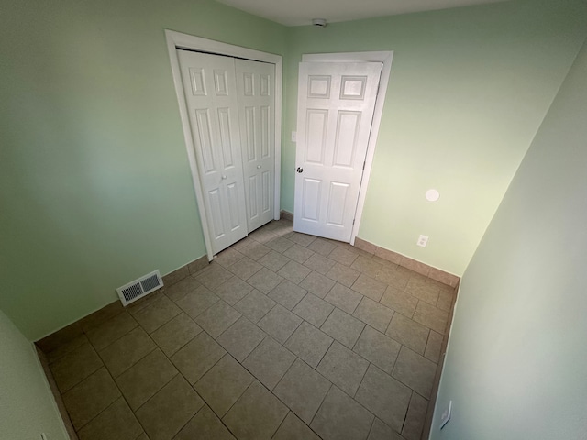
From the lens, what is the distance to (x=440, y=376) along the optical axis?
5.01 ft

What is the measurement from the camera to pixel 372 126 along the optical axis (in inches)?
91.1

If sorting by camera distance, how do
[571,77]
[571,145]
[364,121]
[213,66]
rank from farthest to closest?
[364,121] > [213,66] > [571,77] > [571,145]

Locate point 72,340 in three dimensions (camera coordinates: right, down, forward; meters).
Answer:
(-1.66, 0.91, 1.72)

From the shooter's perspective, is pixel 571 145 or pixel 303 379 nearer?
pixel 571 145

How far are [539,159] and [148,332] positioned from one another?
2.94 metres

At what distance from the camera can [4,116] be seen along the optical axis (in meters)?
1.18

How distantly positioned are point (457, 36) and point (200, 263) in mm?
3015

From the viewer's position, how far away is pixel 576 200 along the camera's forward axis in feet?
2.54

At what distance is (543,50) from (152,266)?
11.1 ft

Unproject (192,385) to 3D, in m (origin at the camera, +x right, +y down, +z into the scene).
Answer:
(-0.67, 1.10, 1.51)

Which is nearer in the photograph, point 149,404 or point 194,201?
point 149,404

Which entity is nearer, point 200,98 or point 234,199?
point 200,98

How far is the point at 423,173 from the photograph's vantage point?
2227 mm

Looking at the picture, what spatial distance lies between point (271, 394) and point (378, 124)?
245 cm

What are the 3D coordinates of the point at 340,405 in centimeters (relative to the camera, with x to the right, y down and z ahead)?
(30, 117, 144)

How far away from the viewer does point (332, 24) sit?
219 cm

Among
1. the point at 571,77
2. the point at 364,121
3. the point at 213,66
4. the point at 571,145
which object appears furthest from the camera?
the point at 364,121

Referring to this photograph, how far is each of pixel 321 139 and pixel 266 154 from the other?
29.0 inches

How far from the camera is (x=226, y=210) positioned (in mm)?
2617

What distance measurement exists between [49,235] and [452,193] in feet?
10.3

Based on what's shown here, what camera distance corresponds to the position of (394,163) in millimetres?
2342

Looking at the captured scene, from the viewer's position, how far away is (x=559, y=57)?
148cm
